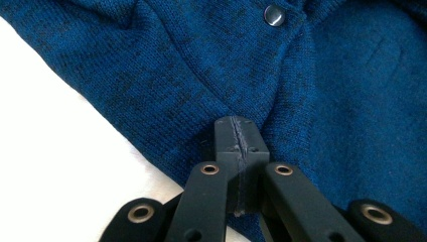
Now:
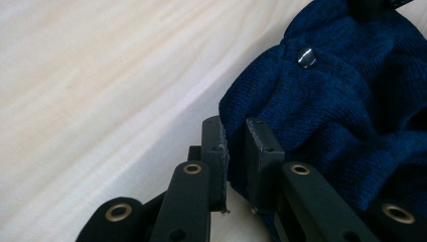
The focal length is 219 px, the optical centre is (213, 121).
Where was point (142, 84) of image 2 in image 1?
out of view
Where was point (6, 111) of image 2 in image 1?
out of view
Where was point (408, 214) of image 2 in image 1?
on the gripper
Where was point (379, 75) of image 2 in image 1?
out of view
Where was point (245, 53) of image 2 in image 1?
out of view
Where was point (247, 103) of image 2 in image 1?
moved
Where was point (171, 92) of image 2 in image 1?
out of view
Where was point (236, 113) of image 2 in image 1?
moved
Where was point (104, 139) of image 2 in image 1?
out of view
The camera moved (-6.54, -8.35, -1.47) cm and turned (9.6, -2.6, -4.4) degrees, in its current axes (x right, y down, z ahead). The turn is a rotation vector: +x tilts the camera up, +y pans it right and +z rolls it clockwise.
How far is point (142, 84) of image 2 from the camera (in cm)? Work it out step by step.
In image 1: out of view, so can't triangulate
Depth ~ 17.6 cm
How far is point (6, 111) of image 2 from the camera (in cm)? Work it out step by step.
In image 1: out of view, so can't triangulate
Depth ~ 15.7 cm
